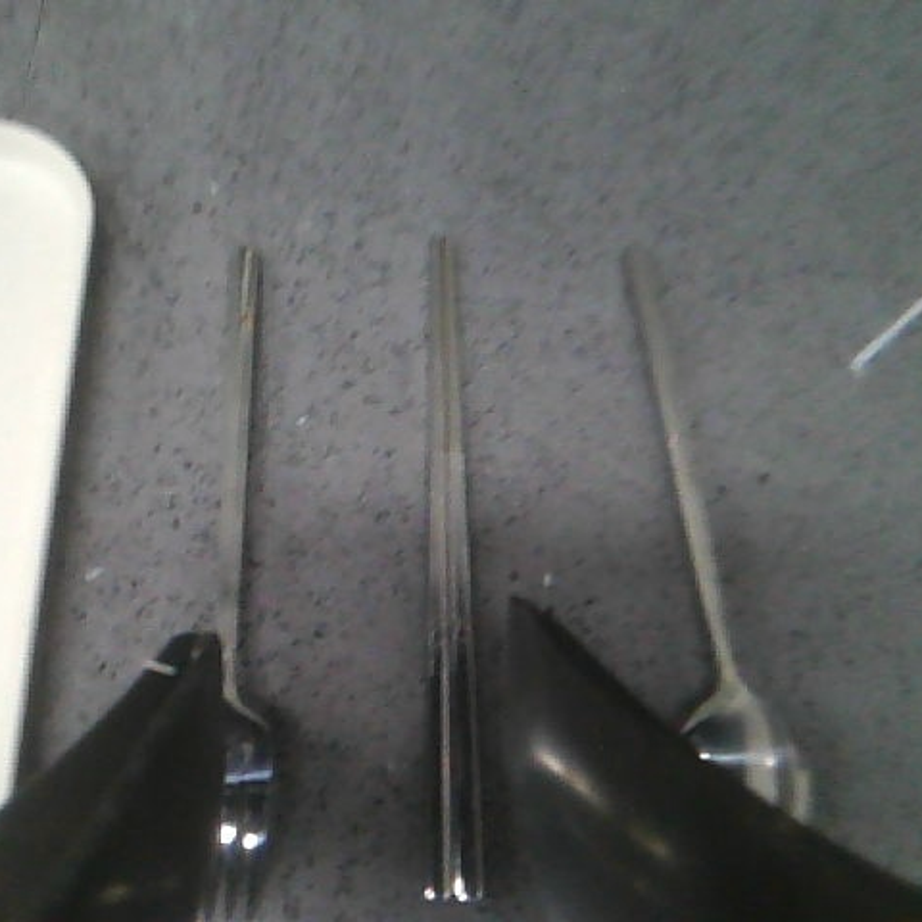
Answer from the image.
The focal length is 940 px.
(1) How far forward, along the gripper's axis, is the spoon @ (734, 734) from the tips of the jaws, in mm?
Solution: 106 millimetres
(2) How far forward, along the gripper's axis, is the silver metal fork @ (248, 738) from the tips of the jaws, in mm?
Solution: 88 millimetres
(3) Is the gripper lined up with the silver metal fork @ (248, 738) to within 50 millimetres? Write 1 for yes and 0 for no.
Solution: 0
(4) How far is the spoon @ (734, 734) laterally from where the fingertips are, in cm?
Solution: Right: 9.5 centimetres
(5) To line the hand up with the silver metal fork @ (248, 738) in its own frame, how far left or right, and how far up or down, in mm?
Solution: Left: 28 millimetres and down: 75 millimetres
